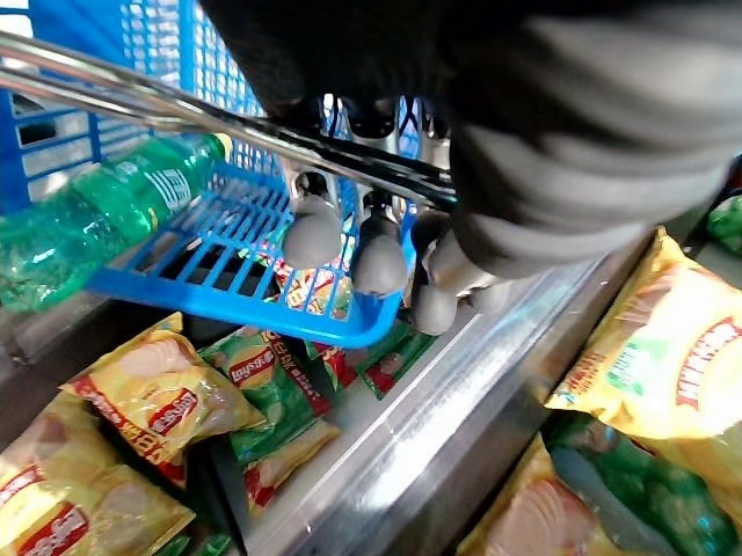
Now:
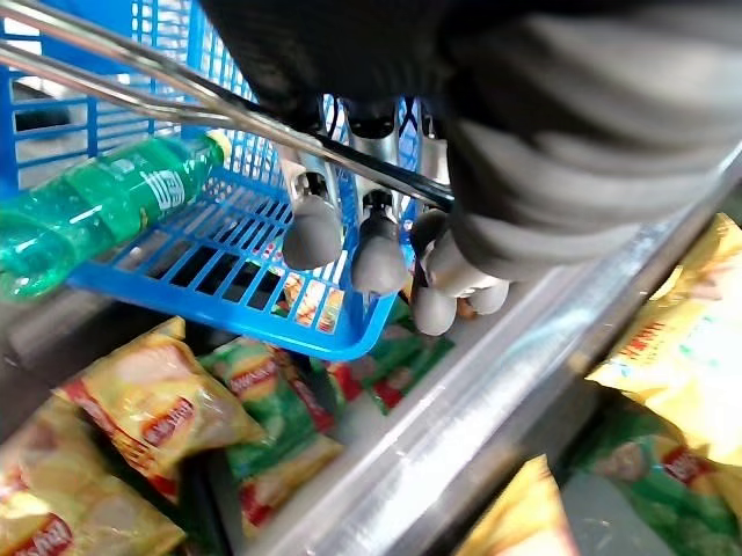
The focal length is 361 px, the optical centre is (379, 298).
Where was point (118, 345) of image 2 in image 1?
[122, 342]
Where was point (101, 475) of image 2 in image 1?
[113, 464]
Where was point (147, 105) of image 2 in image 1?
moved
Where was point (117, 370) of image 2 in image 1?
[122, 364]
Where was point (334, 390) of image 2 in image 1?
[330, 377]
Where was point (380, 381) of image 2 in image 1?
[373, 367]
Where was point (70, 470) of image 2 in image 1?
[82, 461]
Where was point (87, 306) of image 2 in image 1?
[89, 305]
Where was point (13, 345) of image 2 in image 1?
[20, 345]
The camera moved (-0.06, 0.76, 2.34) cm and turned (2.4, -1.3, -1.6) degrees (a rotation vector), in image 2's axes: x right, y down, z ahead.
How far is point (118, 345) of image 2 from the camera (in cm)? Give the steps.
Match in image 1: (122, 342)
Lens distortion: small
With the camera's turn undone = (122, 342) rotated by (-2.4, 1.3, 1.6) degrees = (131, 350)
Shift in x = 131 - 118 = 13 px
Pixels from centre = 131 - 379 = -248 px
Depth = (focal length × move right - pixels from centre × move ahead) / shift = (361 × (-0.06) - (-248) × 2.34) / 13 = (-21.66 - (-580.32)) / 13 = 558.66 / 13 = 43.0 cm
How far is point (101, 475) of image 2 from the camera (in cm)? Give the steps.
Match in image 1: (113, 464)
Lens distortion: small
With the camera's turn undone = (113, 464) rotated by (-2.4, 1.3, 1.6) degrees = (116, 472)
Shift in x = 116 - 101 = 15 px
Pixels from centre = 116 - 379 = -263 px
Depth = (focal length × move right - pixels from centre × move ahead) / shift = (361 × (-0.06) - (-263) × 2.34) / 15 = (-21.66 - (-615.42)) / 15 = 593.76 / 15 = 39.6 cm
